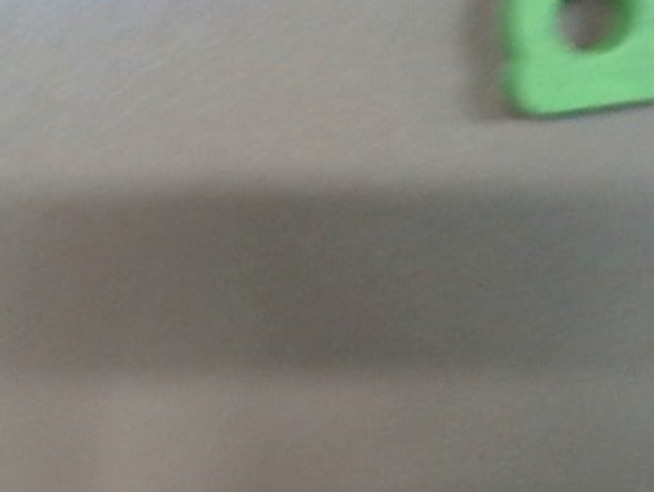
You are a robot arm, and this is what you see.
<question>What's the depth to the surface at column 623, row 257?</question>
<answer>Depth: 152 millimetres.</answer>
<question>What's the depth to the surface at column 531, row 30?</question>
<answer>Depth: 136 millimetres.</answer>
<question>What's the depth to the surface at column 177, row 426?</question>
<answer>Depth: 143 millimetres.</answer>
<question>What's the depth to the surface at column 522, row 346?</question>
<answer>Depth: 151 millimetres.</answer>
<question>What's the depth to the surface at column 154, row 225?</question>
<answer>Depth: 137 millimetres.</answer>
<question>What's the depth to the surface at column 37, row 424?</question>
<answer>Depth: 138 millimetres.</answer>
